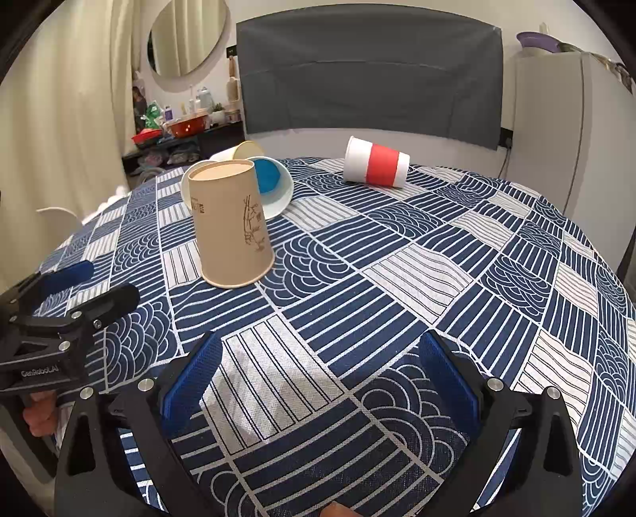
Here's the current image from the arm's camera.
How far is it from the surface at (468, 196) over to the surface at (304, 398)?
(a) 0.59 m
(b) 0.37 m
b
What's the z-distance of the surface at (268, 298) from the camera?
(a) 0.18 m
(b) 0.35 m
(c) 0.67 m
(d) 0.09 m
a
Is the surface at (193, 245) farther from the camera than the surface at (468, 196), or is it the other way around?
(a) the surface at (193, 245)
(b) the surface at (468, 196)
b
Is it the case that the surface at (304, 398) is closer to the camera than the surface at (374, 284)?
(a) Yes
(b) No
a
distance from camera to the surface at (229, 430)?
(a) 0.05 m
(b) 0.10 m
b
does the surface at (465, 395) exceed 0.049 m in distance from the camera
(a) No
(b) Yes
b
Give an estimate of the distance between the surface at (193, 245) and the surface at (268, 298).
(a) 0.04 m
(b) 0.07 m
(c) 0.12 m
c
